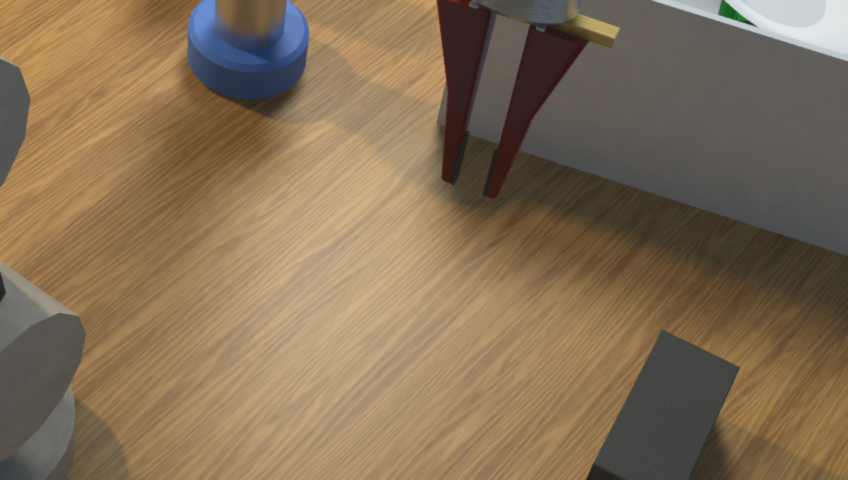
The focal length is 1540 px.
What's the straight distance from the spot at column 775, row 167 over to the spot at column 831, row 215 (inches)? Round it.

2 in

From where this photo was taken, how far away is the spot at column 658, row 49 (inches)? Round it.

40 in

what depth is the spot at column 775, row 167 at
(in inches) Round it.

42 in

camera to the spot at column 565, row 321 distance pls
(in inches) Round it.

40 in

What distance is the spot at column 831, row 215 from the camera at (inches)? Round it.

42 in

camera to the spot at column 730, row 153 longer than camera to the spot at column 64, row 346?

yes

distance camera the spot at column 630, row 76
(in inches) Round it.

41 in

